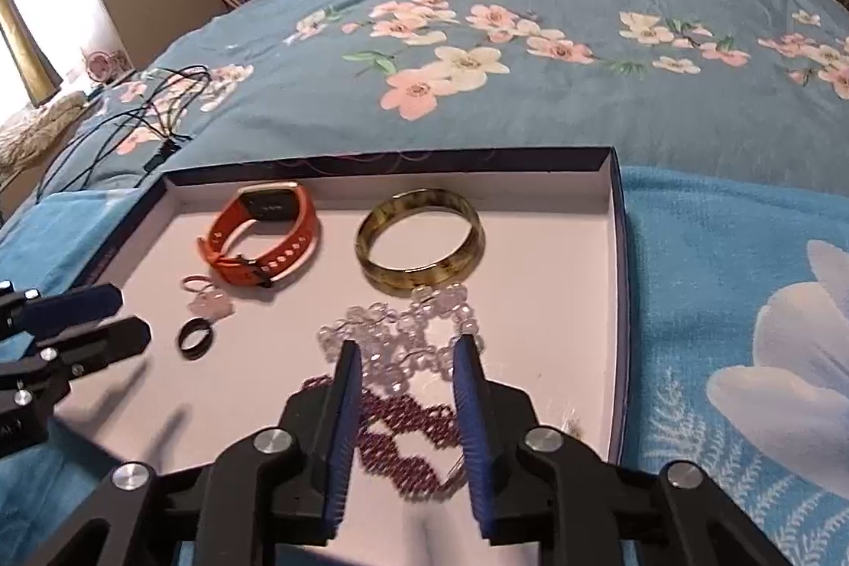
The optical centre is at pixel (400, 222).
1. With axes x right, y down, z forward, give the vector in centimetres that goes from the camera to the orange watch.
(-7.6, -2.2, 26.2)
